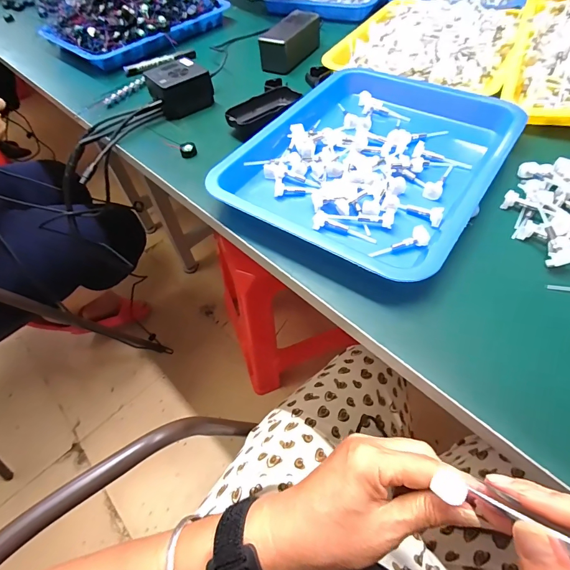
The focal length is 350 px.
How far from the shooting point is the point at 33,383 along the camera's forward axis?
3.773 feet

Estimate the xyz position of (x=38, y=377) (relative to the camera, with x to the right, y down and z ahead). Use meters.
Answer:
(-0.809, 0.303, 1.156)

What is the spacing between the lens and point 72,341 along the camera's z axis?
47.23 inches

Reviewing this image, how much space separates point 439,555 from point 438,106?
0.55 m

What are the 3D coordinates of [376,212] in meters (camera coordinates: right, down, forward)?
(0.096, -0.076, 0.370)

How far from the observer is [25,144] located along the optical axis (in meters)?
1.73

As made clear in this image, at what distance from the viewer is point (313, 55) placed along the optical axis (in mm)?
635

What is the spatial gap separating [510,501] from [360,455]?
81 millimetres

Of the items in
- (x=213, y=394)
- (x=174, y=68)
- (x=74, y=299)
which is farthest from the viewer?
(x=213, y=394)

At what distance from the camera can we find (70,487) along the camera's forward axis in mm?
341

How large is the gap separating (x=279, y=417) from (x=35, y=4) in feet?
4.04

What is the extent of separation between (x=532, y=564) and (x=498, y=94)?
51.0cm

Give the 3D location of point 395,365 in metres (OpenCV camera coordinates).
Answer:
(0.090, 0.066, 0.287)

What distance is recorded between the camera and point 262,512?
23.7 centimetres

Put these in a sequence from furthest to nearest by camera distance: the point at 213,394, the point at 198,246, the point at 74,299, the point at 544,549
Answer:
the point at 198,246 > the point at 213,394 > the point at 74,299 > the point at 544,549

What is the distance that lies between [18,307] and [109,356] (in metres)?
0.48

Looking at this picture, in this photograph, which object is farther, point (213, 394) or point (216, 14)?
point (213, 394)

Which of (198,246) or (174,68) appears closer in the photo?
(174,68)

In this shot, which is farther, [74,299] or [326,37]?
[74,299]

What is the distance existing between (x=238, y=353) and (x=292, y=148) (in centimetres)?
81.4

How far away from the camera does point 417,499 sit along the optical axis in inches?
8.79

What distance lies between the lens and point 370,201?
37.4 centimetres

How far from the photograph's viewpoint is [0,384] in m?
1.09
